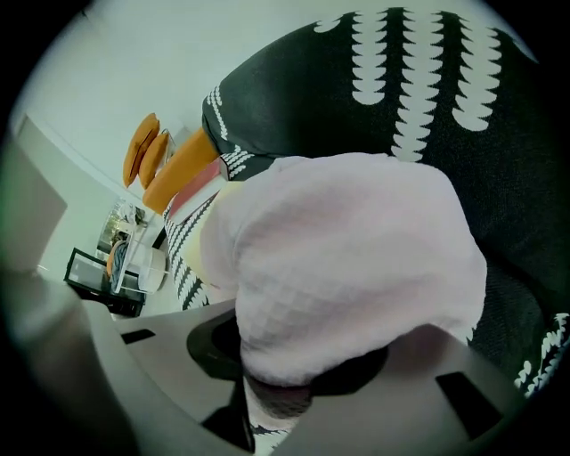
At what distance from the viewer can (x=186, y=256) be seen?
0.27 metres

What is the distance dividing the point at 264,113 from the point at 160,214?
0.82 m

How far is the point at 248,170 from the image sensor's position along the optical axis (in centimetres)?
43.7

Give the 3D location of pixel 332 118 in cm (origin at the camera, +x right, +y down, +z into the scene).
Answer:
(8.3, -19.3, 19.3)

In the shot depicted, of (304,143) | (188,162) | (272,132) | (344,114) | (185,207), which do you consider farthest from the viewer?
(188,162)

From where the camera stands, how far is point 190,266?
9.74 inches

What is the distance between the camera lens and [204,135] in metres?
0.60

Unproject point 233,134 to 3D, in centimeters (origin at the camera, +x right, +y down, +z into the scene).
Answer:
(-21.4, -38.1, 46.8)

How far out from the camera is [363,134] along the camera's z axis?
17.4 centimetres

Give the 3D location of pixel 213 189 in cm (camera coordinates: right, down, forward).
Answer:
(-24.0, -12.7, 40.5)

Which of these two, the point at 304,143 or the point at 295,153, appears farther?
the point at 295,153

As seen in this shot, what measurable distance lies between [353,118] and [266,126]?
9.87 inches

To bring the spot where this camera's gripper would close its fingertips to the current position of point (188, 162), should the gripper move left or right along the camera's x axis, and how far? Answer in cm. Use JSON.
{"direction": "left", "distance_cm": 55.0}

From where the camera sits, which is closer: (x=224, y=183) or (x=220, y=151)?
(x=224, y=183)

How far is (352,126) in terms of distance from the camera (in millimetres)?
180

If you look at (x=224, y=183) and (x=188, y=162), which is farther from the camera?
(x=188, y=162)

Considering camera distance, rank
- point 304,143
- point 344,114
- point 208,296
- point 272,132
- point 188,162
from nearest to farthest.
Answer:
point 344,114 < point 208,296 < point 304,143 < point 272,132 < point 188,162

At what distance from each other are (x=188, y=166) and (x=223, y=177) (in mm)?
474

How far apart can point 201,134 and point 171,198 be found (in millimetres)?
413

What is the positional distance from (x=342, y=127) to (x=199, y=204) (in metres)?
0.47

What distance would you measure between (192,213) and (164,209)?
17.78 inches

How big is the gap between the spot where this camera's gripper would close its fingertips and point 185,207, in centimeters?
47.0

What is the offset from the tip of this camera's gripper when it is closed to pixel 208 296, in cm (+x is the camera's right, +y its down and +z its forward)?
(-16.4, 10.0, 14.9)

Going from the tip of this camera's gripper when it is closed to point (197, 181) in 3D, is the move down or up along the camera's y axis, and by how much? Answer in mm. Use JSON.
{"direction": "up", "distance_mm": 226}

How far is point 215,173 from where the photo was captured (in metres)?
0.39

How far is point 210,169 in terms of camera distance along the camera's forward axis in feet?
1.40

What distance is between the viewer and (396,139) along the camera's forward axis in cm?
14.0
